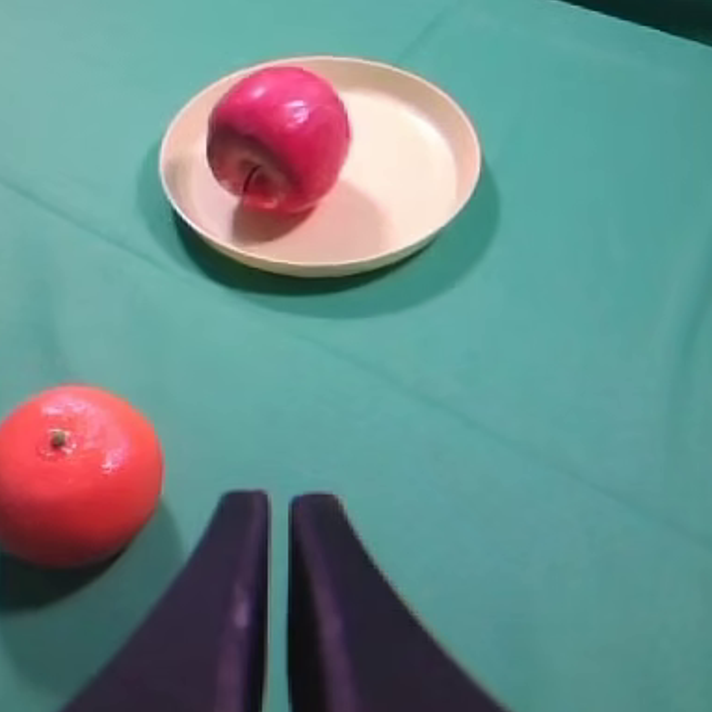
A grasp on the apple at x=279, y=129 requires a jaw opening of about 7.6 cm.
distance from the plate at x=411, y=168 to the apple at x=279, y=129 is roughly 11.4 cm
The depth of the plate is 54.7 cm.
